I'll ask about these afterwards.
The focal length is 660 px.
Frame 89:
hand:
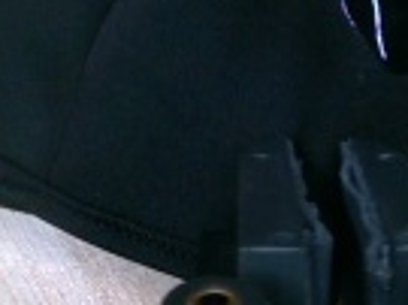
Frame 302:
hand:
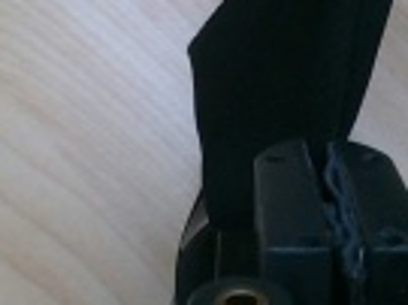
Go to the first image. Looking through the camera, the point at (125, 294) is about 0.114 metres away.
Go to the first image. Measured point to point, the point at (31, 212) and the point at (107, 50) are 0.036 metres apart.
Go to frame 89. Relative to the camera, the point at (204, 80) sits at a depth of 0.099 metres.
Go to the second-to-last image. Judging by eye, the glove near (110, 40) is 0.102 metres from the camera.
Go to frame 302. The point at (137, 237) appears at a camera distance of 0.227 metres.
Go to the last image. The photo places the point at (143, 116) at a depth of 0.246 metres.
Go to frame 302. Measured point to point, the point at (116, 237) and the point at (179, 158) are 0.036 metres apart.
